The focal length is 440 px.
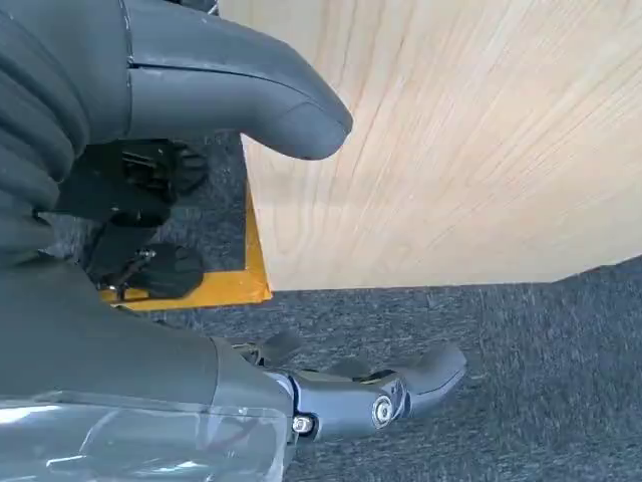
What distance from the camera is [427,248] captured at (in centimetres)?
57.1

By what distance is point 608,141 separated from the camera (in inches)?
12.15

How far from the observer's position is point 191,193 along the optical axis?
2.797ft

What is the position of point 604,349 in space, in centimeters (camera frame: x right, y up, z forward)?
(54.6, -21.0, 79.2)

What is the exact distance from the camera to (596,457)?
0.740 m

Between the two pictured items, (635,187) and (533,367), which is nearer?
(635,187)

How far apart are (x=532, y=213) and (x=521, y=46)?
27.3 centimetres

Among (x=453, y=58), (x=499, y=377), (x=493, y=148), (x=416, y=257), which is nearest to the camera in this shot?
(x=453, y=58)

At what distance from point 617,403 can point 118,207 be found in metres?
0.887

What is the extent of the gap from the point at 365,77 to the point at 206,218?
0.648 m

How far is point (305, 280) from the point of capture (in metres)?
0.732

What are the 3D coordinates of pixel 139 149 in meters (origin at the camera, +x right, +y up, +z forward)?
(-0.163, 0.083, 0.404)

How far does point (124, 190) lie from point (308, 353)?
496 mm

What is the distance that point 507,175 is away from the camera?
36.1cm

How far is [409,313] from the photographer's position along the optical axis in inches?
31.93

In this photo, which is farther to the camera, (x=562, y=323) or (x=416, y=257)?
(x=562, y=323)

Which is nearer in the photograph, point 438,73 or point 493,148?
point 438,73

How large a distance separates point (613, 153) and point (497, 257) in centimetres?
31.8

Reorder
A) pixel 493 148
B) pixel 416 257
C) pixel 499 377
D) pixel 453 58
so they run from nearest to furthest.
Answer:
pixel 453 58
pixel 493 148
pixel 416 257
pixel 499 377

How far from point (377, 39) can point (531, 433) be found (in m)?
0.779

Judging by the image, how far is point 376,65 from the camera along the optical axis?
0.768 feet

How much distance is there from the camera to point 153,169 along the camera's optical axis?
1.365 ft

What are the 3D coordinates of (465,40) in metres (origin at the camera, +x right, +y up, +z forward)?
(0.074, 0.102, 0.215)
